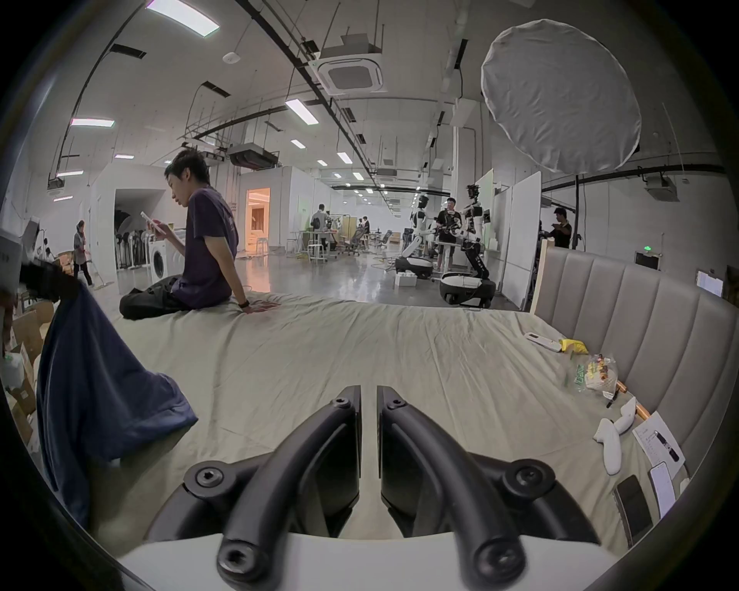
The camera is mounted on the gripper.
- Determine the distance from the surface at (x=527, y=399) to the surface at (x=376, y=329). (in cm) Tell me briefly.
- Straight line: 49.7 cm.
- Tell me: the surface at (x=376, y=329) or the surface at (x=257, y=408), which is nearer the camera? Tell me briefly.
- Should be the surface at (x=257, y=408).
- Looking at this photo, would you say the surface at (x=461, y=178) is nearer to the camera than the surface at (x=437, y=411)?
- No.
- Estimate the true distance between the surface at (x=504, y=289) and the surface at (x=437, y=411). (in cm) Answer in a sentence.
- My estimate is 328.6 cm.
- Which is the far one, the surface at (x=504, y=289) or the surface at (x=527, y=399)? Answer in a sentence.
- I'd go with the surface at (x=504, y=289).
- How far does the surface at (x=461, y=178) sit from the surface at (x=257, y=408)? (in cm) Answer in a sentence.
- I'd say 632.8 cm.
